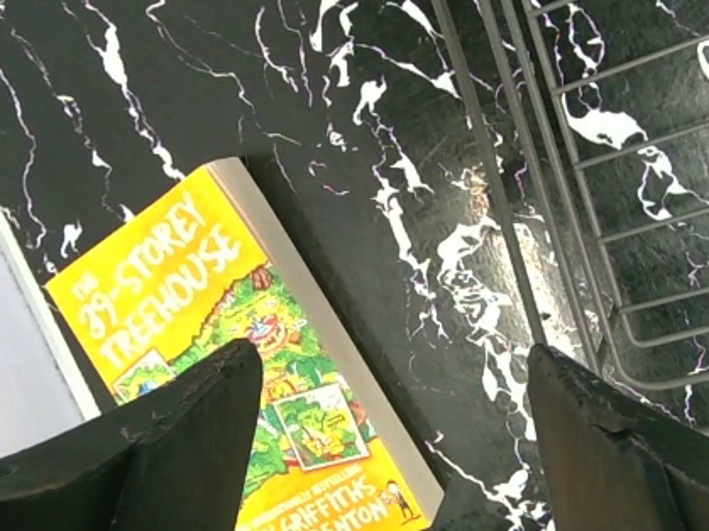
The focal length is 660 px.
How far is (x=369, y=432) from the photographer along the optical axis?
0.309 m

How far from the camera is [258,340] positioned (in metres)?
0.318

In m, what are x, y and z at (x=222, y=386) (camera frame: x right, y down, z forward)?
(-0.023, 0.021, 0.117)

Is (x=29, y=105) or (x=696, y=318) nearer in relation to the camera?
(x=696, y=318)

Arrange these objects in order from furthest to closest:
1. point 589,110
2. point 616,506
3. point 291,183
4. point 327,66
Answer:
point 291,183 → point 327,66 → point 589,110 → point 616,506

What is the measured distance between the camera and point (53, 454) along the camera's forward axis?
0.275 feet

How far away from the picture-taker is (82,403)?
413 mm

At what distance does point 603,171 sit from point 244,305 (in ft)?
0.566

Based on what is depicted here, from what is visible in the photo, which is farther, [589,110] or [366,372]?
[366,372]

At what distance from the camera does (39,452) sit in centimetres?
8.6

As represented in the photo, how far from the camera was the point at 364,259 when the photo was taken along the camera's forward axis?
31.6 cm

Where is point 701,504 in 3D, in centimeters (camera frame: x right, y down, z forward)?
(3.5, 2.4, 6.3)

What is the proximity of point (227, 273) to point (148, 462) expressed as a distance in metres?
0.233

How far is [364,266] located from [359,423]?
74 millimetres

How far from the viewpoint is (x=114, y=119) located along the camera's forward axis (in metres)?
0.348

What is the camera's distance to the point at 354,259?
318 millimetres

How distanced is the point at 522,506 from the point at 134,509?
27.6cm

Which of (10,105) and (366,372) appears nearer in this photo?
(366,372)

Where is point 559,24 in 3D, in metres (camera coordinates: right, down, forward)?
(0.083, -0.098, 0.262)

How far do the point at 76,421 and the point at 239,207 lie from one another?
231mm

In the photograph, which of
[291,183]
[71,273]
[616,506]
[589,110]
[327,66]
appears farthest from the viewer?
[71,273]

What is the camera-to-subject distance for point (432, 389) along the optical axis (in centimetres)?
32.0
